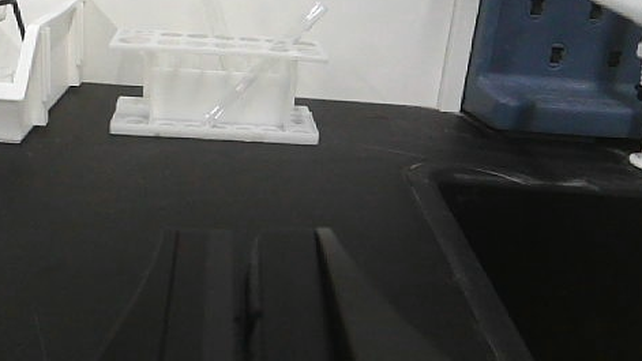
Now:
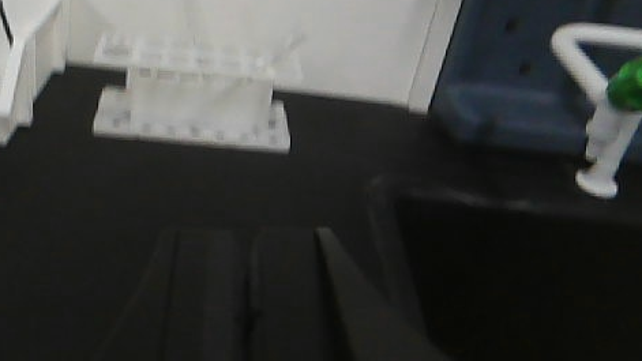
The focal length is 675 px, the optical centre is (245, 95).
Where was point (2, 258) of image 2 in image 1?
[14, 228]
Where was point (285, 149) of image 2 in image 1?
[313, 140]
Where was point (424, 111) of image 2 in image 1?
[456, 110]
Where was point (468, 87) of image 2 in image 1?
[500, 78]
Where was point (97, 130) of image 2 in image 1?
[114, 128]
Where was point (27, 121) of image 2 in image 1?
[42, 122]
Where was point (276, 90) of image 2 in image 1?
[298, 97]
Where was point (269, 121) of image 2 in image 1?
[294, 120]
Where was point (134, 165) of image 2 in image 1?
[154, 154]
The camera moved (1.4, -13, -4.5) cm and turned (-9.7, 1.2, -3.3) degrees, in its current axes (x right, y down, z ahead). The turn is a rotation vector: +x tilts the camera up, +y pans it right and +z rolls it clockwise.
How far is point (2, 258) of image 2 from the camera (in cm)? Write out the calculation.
Same point in image 1: (14, 228)
Lens distortion: small
With the camera's turn undone = (14, 228) rotated by (9.7, -1.2, 3.3) degrees = (-2, 99)
Parallax in y = 99 − 258 = -159 px
Pixels from centre = 99 − 95 = 4 px
Depth = (focal length × move down − pixels from centre × move ahead) / parallax = (675 × (-13) − 4 × (-4.5)) / (-159) = (-8775 − (-18)) / (-159) = -8757 / (-159) = 55.1 cm
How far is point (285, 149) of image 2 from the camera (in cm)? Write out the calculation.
Same point in image 1: (313, 140)
Lens distortion: small
With the camera's turn undone = (313, 140) rotated by (9.7, -1.2, 3.3) degrees = (299, 29)
Parallax in y = 29 − 149 = -120 px
Pixels from centre = 29 − 95 = -66 px
Depth = (focal length × move down − pixels from centre × move ahead) / parallax = (675 × (-13) − (-66) × (-4.5)) / (-120) = (-8775 − 297) / (-120) = -9072 / (-120) = 75.6 cm
